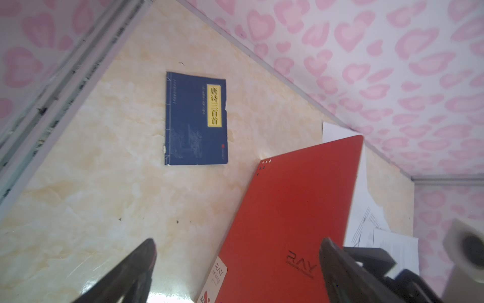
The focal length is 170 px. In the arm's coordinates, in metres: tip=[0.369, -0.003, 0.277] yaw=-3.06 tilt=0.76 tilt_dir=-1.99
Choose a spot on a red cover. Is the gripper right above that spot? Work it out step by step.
Red cover: at (295, 206)
Spot straight below the gripper: (178, 203)
Error right in the picture: about 0.129 m
Error up in the picture: about 0.006 m
Picture right, in the arm's axes = (cos(yaw), sin(yaw)) = (cos(-3.06), sin(-3.06)) = (-0.997, -0.082)
Picture up, in the arm's axes = (-sin(yaw), cos(yaw)) = (0.082, -0.997)
Move = error right * picture right + error up * picture up = 0.129 * (-0.997, -0.082) + 0.006 * (0.082, -0.997) = (-0.128, -0.017) m
Target = tip + move = (0.369, -0.003) + (-0.128, -0.017) = (0.241, -0.020) m
Distance to move = sqrt((-0.128)^2 + (-0.017)^2) = 0.129 m
Lined up (within 0.02 m)? 0.129 >= 0.02, so no
